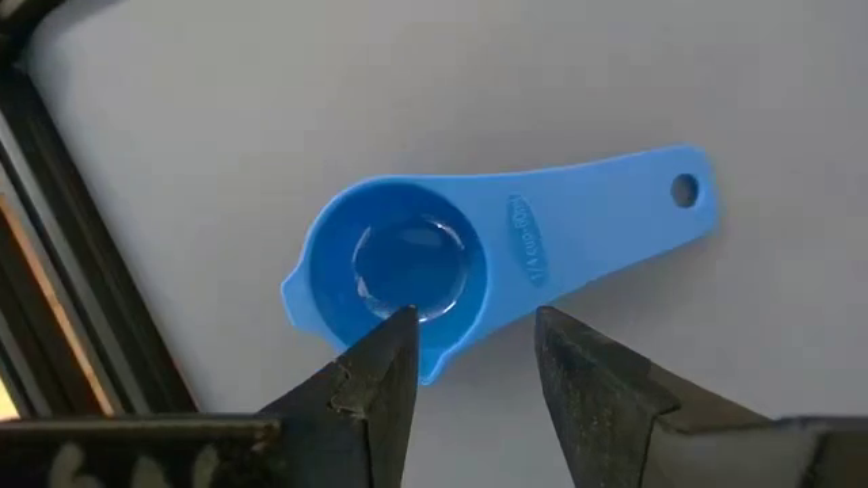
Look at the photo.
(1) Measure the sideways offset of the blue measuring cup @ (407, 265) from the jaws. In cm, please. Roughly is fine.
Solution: left by 2cm
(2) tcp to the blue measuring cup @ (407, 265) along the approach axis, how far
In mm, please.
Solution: 41mm
